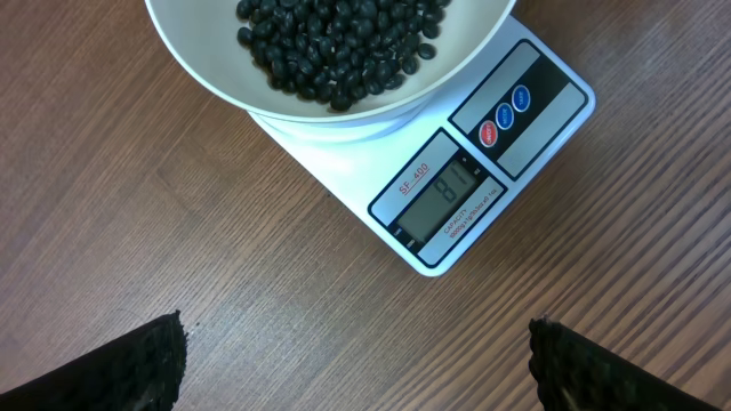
Measure the sideways offset of the scale seen at [427, 180] from the jaws.
About 1.5 inches right, I think.

If the hand keeps moving straight where it points, how far until the fingertips are level with the scale seen at [427, 180]?
5.4 inches from the fingertips.

Side of the bean-filled white bowl seen at [197, 23] with respect to the end effector: left or right?
The bean-filled white bowl seen at [197, 23]? left.

depth from camera for the bean-filled white bowl seen at [197, 23]
Looks like 7.3 inches.

